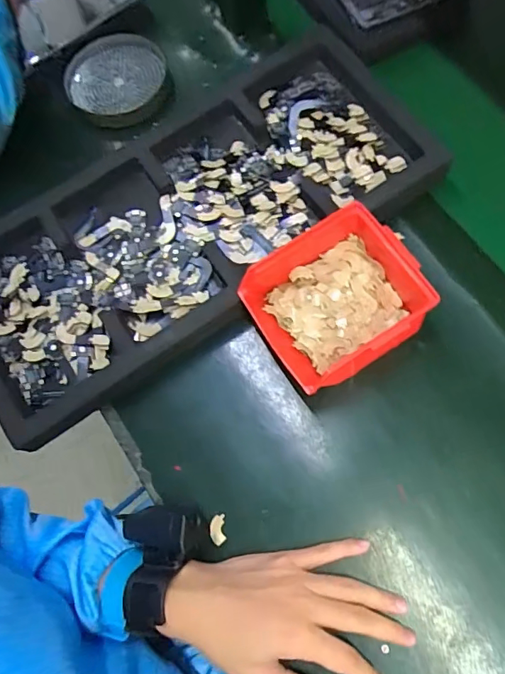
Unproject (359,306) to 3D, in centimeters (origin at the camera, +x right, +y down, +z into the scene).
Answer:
(10.1, -2.7, 43.8)

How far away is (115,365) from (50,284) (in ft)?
0.370

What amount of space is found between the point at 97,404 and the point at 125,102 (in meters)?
0.358

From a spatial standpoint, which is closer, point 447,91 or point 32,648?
point 32,648

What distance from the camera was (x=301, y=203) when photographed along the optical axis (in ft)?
1.626

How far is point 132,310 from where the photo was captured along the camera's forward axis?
463 millimetres

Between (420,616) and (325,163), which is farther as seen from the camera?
(325,163)

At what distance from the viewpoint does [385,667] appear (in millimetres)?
337

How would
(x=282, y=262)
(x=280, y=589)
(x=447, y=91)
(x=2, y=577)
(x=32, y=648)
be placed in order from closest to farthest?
(x=32, y=648), (x=2, y=577), (x=280, y=589), (x=282, y=262), (x=447, y=91)

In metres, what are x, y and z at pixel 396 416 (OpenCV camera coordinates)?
(0.135, 0.074, 0.422)

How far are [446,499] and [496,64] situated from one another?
721 mm

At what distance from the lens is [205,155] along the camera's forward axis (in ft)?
1.747

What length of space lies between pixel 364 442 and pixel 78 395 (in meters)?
0.267

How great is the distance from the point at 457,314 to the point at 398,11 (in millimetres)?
375

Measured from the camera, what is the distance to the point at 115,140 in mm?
576

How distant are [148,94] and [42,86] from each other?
0.117 metres

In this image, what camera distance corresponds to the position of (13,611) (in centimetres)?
27.2

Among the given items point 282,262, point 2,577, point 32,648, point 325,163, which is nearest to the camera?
point 32,648

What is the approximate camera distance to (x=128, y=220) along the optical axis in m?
0.516

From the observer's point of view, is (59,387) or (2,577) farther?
(59,387)

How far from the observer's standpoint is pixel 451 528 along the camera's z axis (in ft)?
1.266

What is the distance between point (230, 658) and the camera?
32.7cm

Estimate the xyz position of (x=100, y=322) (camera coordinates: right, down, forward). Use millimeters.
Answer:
(-141, -10, 470)
